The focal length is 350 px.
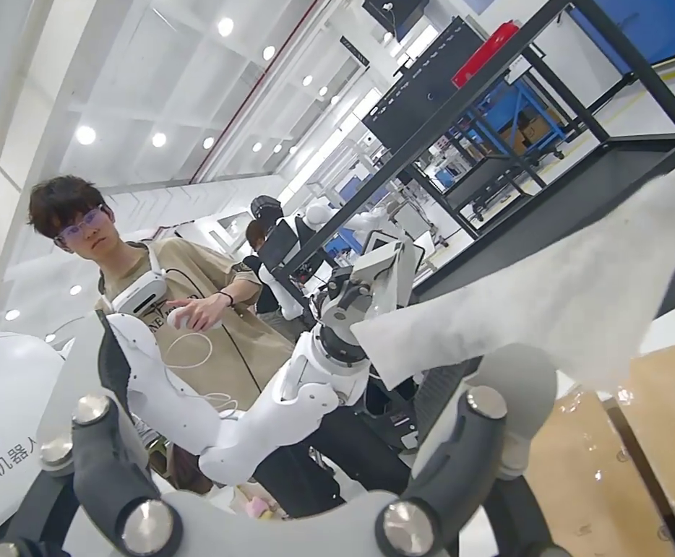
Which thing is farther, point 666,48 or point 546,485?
point 666,48

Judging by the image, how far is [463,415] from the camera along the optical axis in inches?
3.21

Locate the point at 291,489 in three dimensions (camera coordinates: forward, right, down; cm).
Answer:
(85.8, -11.3, 52.4)

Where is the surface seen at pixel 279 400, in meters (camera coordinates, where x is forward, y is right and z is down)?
(0.470, -0.079, 0.168)

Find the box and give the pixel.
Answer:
(674, 471)

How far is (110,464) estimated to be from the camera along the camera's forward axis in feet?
0.208

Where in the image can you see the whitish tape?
(537, 285)

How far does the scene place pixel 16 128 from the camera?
2756 mm

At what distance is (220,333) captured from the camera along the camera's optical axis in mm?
848

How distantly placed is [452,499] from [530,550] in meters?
0.025

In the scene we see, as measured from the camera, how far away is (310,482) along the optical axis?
2.867 ft

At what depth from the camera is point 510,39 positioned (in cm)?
61.0

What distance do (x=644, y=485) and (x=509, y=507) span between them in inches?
9.70

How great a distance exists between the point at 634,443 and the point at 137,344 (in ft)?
1.838

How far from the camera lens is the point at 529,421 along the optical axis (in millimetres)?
86

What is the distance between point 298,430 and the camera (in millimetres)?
487

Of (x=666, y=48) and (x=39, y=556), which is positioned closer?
(x=39, y=556)

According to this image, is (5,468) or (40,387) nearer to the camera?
(5,468)

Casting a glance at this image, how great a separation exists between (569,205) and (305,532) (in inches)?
33.87
